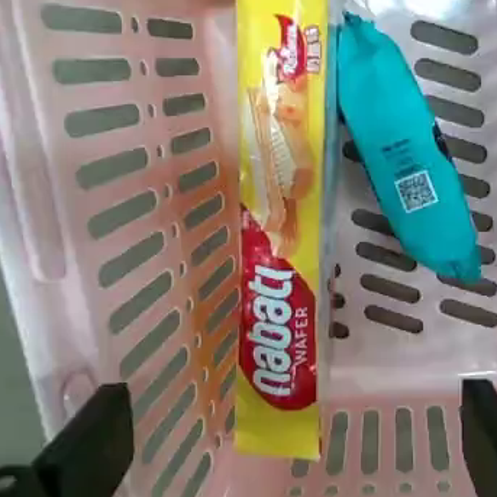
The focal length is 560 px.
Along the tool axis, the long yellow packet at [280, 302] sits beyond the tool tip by 5.4 centimetres.
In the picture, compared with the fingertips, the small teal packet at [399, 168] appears higher.
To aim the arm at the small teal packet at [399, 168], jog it 3.7 centimetres right and 5.2 centimetres up.
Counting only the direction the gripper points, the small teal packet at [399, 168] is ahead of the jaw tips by 9.5 centimetres.
